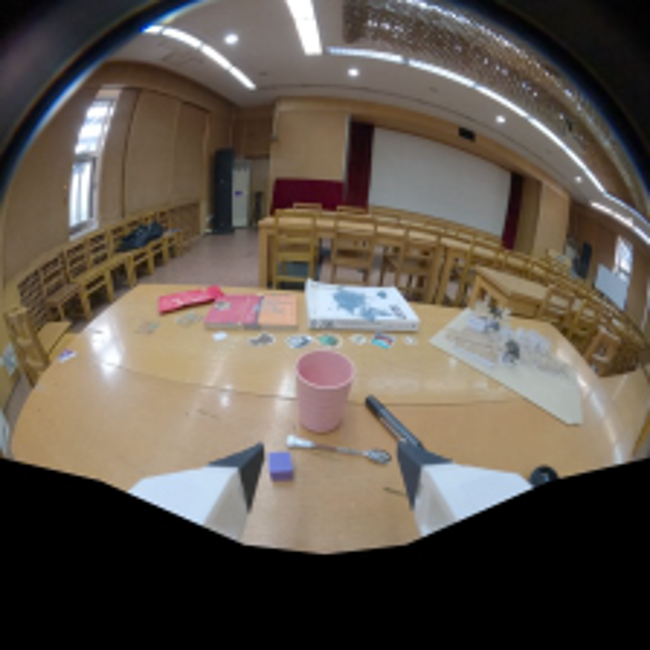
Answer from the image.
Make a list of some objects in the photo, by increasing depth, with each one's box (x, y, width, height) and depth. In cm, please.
- purple cube: [267, 453, 26, 29]; 27.5 cm
- metal spoon: [287, 435, 105, 29]; 31.7 cm
- black marker: [366, 395, 58, 52]; 38.0 cm
- pink cup: [296, 351, 58, 81]; 38.4 cm
- small sticker: [250, 334, 26, 14]; 54.4 cm
- small sticker: [287, 334, 26, 14]; 55.8 cm
- small sticker: [316, 334, 26, 14]; 56.6 cm
- small sticker: [371, 334, 24, 14]; 58.6 cm
- red book: [203, 293, 58, 38]; 60.8 cm
- red packet: [157, 284, 66, 29]; 63.2 cm
- orange book: [258, 293, 41, 35]; 64.0 cm
- wooden chair: [331, 215, 46, 69]; 214.6 cm
- wooden chair: [273, 212, 43, 75]; 216.9 cm
- wooden chair: [380, 226, 61, 76]; 253.8 cm
- white projector screen: [369, 128, 142, 107]; 557.5 cm

